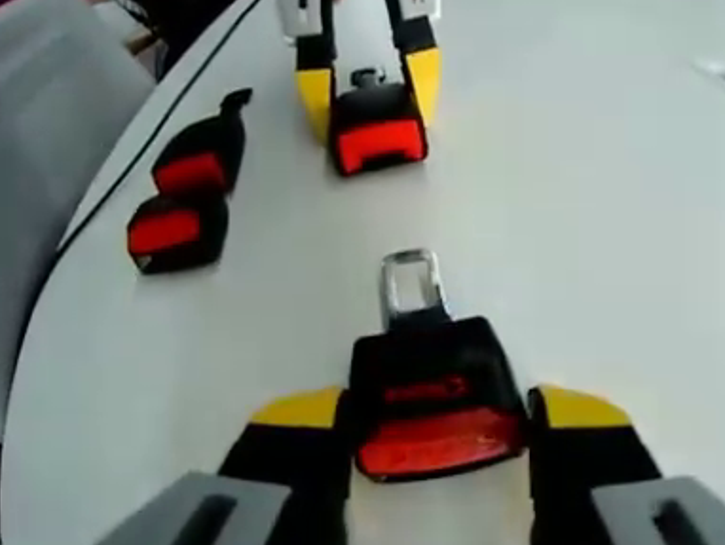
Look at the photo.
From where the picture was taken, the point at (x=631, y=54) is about 27.5 centimeters away.
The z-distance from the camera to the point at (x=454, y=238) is 17.4 centimeters.
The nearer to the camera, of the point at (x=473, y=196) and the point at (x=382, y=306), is the point at (x=382, y=306).
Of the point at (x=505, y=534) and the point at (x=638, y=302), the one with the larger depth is the point at (x=638, y=302).
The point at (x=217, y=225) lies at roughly 18.8 centimeters from the camera.
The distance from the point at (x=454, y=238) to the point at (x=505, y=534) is 12.3 centimeters.
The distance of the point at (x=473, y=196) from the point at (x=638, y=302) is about 9.4 centimeters.
